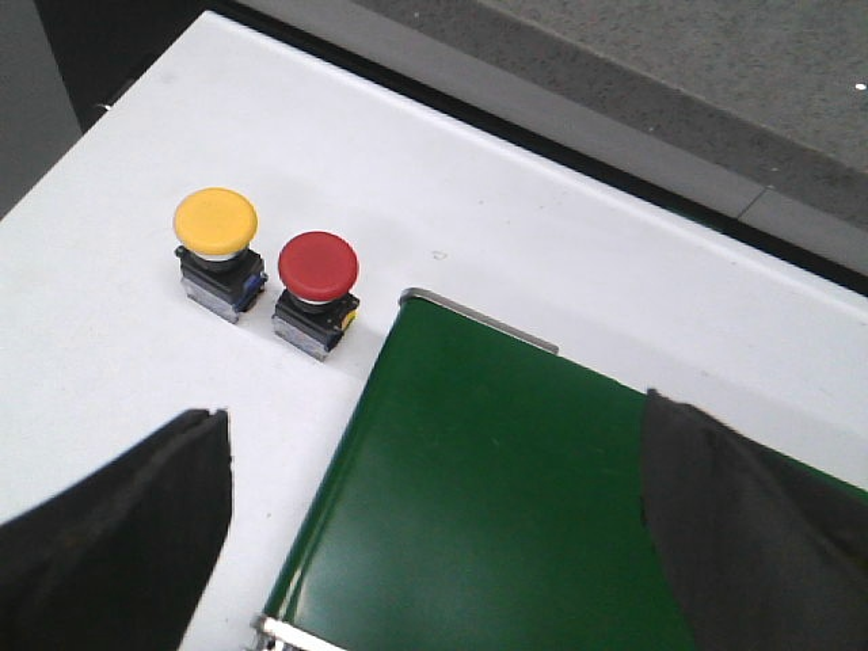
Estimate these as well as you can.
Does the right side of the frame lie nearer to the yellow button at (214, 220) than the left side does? No.
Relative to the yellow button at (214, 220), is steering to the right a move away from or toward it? Away from.
